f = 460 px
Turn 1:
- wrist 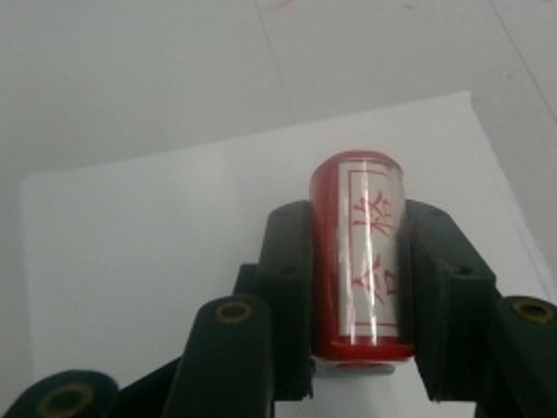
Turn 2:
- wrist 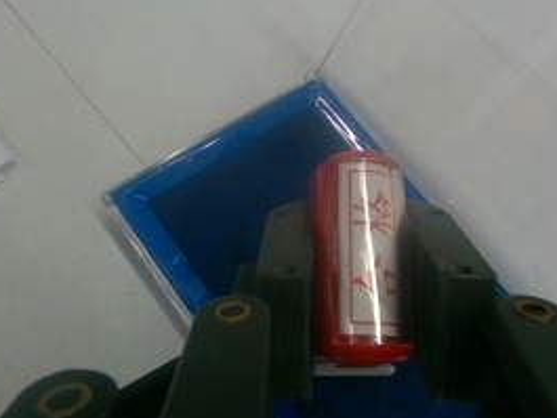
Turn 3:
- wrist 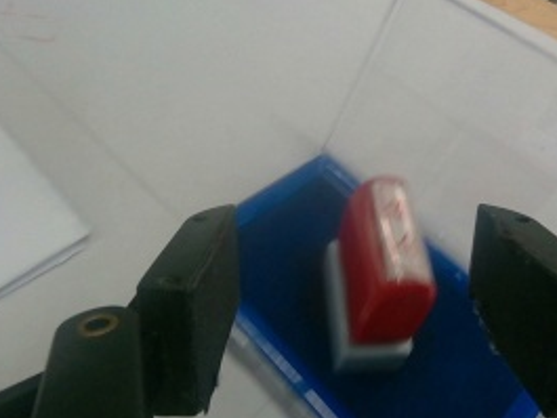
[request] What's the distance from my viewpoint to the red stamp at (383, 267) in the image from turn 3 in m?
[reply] 0.135 m
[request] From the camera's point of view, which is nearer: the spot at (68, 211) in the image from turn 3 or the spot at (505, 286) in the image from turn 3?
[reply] The spot at (505, 286) in the image from turn 3
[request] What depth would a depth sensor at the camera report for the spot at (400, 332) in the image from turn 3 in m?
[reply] 0.144 m
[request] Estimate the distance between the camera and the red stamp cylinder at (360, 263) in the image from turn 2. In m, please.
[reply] 0.087 m
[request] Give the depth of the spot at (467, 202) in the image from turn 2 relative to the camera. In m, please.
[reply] 0.171 m
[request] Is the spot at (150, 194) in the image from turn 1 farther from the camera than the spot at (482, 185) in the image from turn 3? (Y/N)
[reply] N
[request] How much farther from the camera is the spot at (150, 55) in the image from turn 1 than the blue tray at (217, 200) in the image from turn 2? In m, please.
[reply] 0.025 m
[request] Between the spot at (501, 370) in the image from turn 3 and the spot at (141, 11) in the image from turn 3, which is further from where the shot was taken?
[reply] The spot at (141, 11) in the image from turn 3
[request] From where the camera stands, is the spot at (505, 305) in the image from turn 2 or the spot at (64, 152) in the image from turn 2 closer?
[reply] The spot at (505, 305) in the image from turn 2
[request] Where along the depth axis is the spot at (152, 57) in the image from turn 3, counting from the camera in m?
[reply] 0.277 m
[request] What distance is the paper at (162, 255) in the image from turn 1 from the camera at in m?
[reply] 0.142 m
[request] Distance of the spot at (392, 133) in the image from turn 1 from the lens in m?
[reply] 0.155 m
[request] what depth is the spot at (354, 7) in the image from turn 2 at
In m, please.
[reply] 0.205 m
